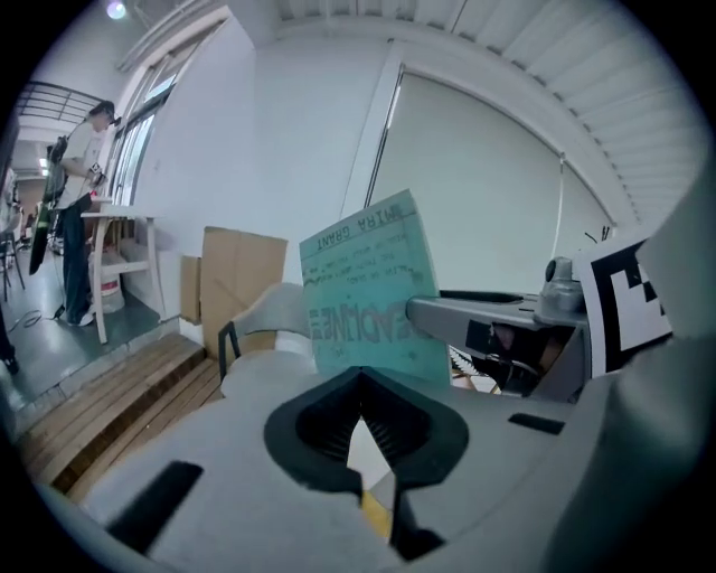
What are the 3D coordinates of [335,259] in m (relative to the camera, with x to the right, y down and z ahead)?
(-0.027, -0.032, 0.196)

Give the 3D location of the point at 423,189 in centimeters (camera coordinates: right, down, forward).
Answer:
(44.0, -64.4, 99.3)

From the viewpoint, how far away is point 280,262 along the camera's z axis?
36.63 inches

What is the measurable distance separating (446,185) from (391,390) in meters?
1.31

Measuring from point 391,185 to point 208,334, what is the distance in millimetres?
1689

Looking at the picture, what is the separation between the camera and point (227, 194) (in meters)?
0.85

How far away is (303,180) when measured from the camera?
32.89 inches

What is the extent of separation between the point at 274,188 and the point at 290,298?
2.138 feet

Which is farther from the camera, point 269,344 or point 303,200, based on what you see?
point 269,344

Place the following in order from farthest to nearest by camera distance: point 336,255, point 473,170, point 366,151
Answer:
point 473,170 > point 366,151 > point 336,255

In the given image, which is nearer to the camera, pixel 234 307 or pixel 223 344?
pixel 223 344

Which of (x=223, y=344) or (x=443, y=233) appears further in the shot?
(x=443, y=233)

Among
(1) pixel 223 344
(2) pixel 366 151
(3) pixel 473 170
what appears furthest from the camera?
(3) pixel 473 170

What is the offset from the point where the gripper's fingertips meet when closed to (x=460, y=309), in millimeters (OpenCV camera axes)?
(62, -37, -6)

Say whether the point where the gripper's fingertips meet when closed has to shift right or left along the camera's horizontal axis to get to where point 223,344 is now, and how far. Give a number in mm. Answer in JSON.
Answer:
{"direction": "left", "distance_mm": 577}

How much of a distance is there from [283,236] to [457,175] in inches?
48.22

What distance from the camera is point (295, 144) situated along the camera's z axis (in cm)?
78.4

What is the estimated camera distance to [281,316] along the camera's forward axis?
895mm

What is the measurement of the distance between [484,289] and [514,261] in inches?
14.25

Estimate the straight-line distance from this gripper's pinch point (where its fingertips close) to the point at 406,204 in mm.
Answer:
145

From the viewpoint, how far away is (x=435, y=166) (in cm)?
94.7

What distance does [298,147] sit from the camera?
0.79 meters

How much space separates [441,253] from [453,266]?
0.453 feet

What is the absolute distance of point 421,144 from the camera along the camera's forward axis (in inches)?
36.10

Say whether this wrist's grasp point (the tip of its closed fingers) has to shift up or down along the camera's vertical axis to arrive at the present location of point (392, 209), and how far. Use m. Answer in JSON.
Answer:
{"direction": "up", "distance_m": 0.129}

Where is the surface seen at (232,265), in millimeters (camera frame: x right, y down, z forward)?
(-791, -127, 916)

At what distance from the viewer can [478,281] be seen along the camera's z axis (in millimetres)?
1112
